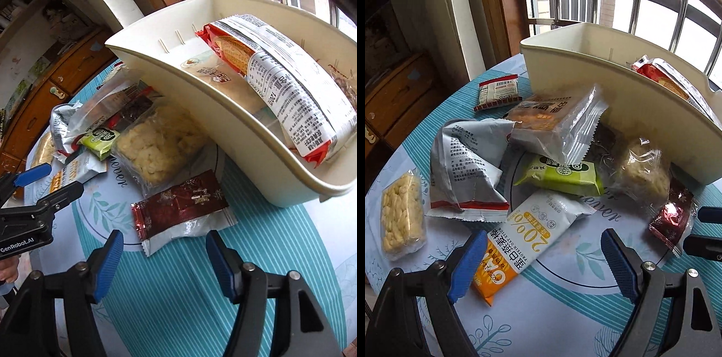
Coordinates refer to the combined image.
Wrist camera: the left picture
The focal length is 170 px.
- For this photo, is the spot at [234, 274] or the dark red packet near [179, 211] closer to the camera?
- The spot at [234, 274] is nearer.
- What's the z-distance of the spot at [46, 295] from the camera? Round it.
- 5 cm.
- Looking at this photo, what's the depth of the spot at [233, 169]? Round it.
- Maybe 15 cm.
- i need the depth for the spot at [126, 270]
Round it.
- About 15 cm.
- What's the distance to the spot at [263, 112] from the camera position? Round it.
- Somewhere near 13 cm.
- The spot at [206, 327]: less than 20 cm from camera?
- yes
